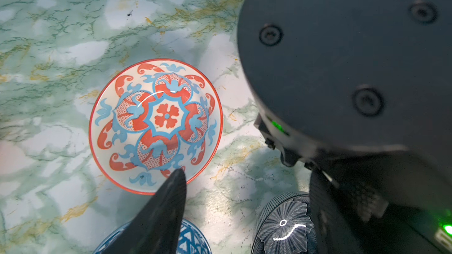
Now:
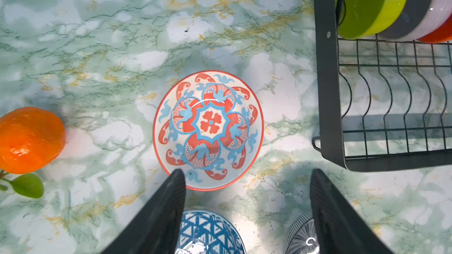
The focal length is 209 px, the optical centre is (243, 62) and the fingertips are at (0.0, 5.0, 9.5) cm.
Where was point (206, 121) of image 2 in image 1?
[161, 115]
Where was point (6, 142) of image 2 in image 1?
out of view
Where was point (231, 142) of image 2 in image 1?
[191, 135]
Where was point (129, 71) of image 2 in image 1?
[62, 68]
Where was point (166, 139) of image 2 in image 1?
[110, 143]
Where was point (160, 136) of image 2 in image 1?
[101, 140]
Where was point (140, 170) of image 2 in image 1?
[88, 178]
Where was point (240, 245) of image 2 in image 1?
[204, 243]
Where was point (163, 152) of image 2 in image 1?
[105, 158]
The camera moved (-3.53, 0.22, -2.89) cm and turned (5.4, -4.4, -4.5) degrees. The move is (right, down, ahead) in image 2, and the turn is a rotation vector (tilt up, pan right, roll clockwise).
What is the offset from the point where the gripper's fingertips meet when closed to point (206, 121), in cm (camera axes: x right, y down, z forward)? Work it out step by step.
Match in image 1: (161, 115)
Lens distortion: small
Corrected for the turn = (161, 115) rotated by (-5.4, 4.4, 4.5) degrees = (172, 129)
Parallax in x = 172 − 206 = -34 px
Pixels from centre = 172 − 243 = -71 px
Depth = (focal length × move right − pixels from centre × move ahead) / parallax = (209 × (-3.53) − (-71) × (-2.89)) / (-34) = (-737.77 − 205.19) / (-34) = -942.96 / (-34) = 27.7 cm
Right of the camera ≈ -4.9 cm
Down from the camera ≈ 7.3 cm
From the fingertips = (right, down, depth) − fingertips = (-4.9, 7.3, 27.7) − (0.0, 5.0, 9.5) = (-4.9, 2.3, 18.2) cm
Would the fingertips close on that exact spot? no
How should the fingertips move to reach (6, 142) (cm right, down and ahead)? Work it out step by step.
Match in image 1: out of view, so can't triangulate
Estimated depth ≈ 19.9 cm
Right of the camera ≈ -22.7 cm
Down from the camera ≈ 7.2 cm
From the fingertips = (right, down, depth) − fingertips = (-22.7, 7.2, 19.9) − (0.0, 5.0, 9.5) = (-22.7, 2.2, 10.4) cm
Would the fingertips close on that exact spot? no
